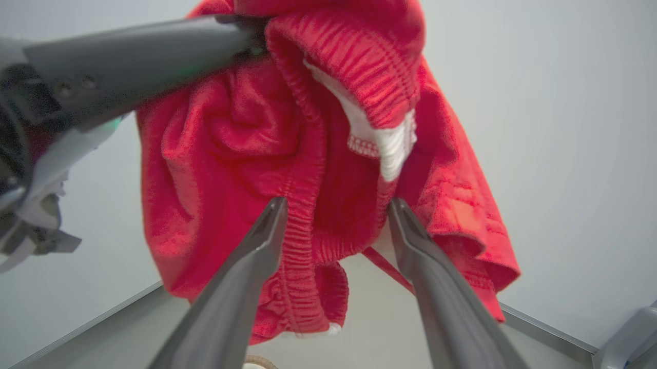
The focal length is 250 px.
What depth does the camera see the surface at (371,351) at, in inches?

The camera is 22.6 inches from the surface at (371,351).

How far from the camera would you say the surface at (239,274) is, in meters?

I'd estimate 0.073 meters.

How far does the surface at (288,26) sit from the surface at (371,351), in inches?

About 26.2 inches.

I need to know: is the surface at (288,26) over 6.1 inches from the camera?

no

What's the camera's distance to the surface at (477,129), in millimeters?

524 millimeters.

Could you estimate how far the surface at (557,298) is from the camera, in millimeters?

Around 536 millimeters.

